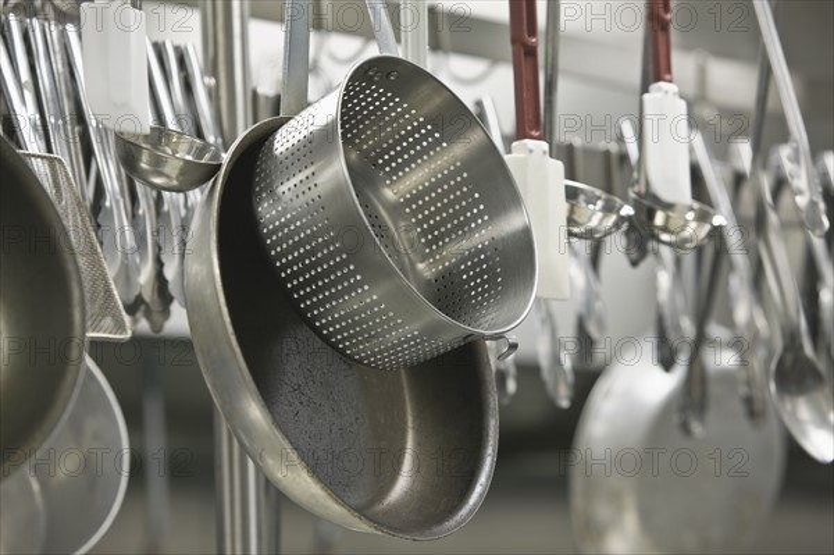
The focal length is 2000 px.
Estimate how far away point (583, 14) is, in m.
2.278
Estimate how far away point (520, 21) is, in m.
1.658
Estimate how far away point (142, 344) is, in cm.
197.3
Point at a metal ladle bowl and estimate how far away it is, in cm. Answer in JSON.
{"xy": [168, 159], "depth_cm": 142.4}
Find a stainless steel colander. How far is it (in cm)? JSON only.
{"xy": [395, 220], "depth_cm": 154.6}
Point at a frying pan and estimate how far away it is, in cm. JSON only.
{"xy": [327, 394], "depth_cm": 147.9}
